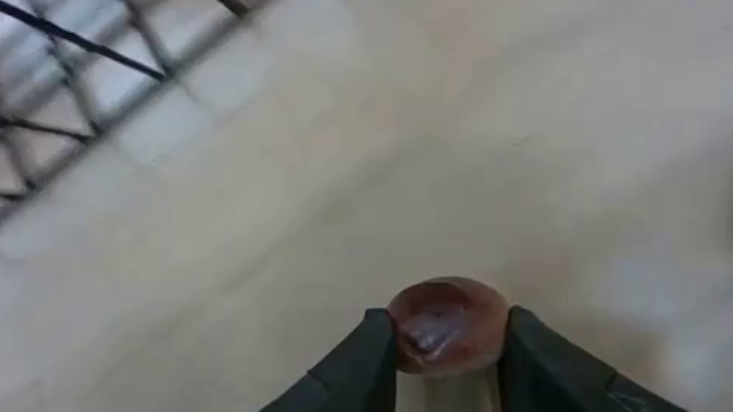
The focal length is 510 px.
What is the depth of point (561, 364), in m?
0.078
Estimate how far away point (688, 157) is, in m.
0.111
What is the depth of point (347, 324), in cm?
12.5
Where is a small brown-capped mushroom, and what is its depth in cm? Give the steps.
Position in the image: (447, 310)
Edge pixels: (442, 277), (459, 370)
Size in the image = √((459 - 442)² + (370 - 277)²) = 95 px
Actual size ≈ 1.9 cm
Distance = focal length × actual size / size in the image = 510 × 1.9 / 95 = 10.2 cm
